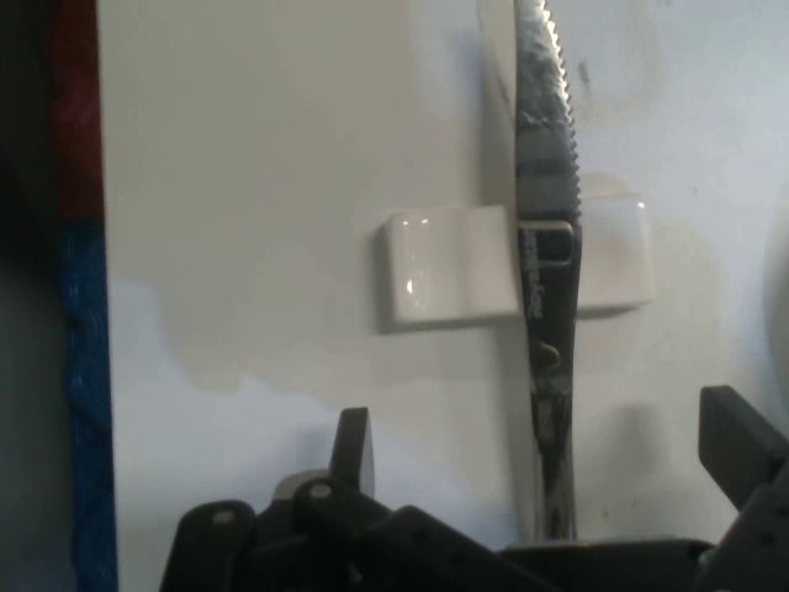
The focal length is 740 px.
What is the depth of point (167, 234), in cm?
22.9
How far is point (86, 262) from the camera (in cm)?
44.1
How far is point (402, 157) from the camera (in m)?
0.23
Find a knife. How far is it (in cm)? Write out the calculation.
Position in the image: (546, 169)
Edge pixels: (520, 270), (579, 267)
Apparent size = sqrt((579 - 520)^2 + (270 - 267)^2) = 59 px
Actual size: about 1.6 cm
Distance = focal length * actual size / apparent size = 740 * 1.6 / 59 = 20.1 cm
